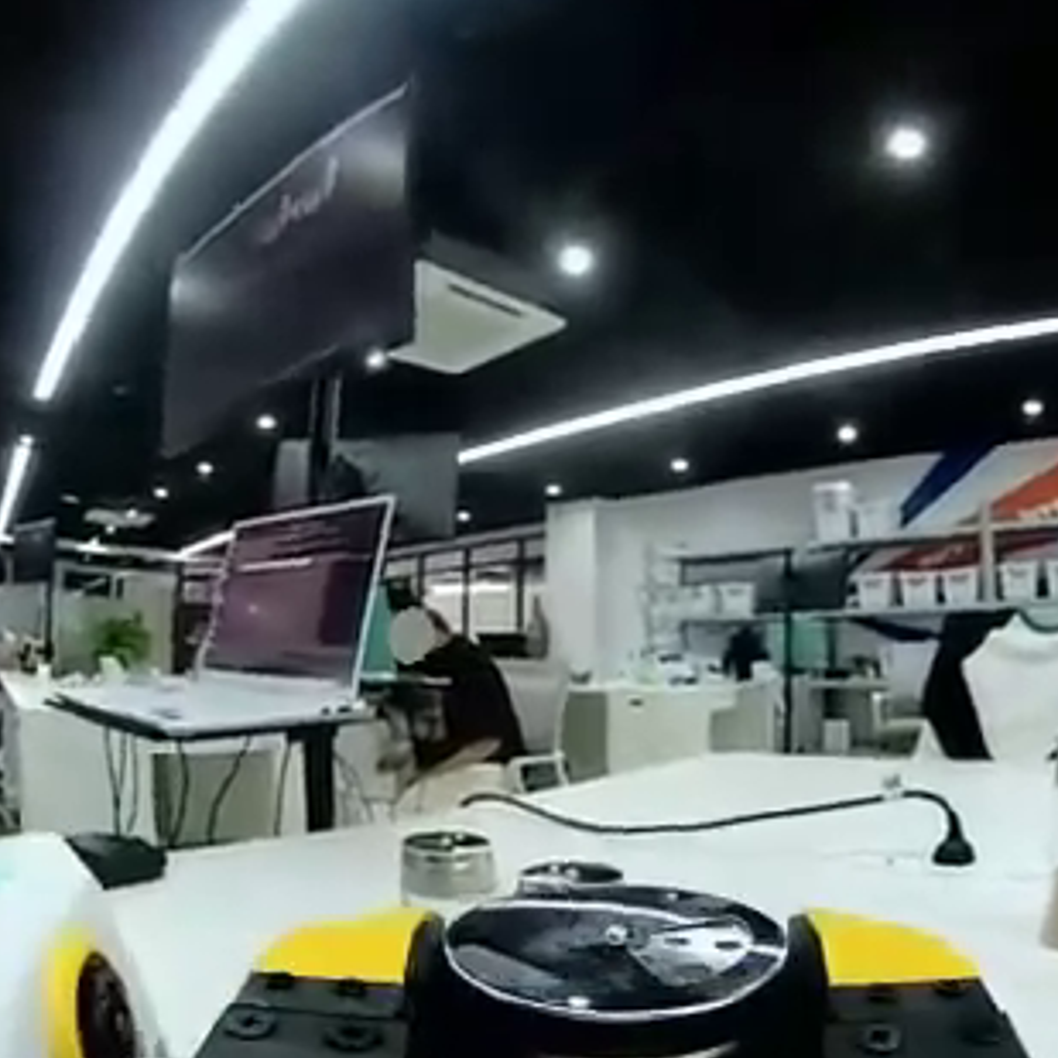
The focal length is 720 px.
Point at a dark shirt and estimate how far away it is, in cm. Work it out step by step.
Position in the image: (474, 710)
Endpoints: (423, 703), (509, 695)
Apparent size = sqrt((509 - 423)^2 + (703 - 695)^2) = 86 px
Real size: about 29.3 cm
Distance from the camera = focal length * real size / apparent size = 720 * 29.3 / 86 = 245.3 cm
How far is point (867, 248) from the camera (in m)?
3.182
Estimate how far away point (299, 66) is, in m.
1.860
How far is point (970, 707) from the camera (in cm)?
120.2
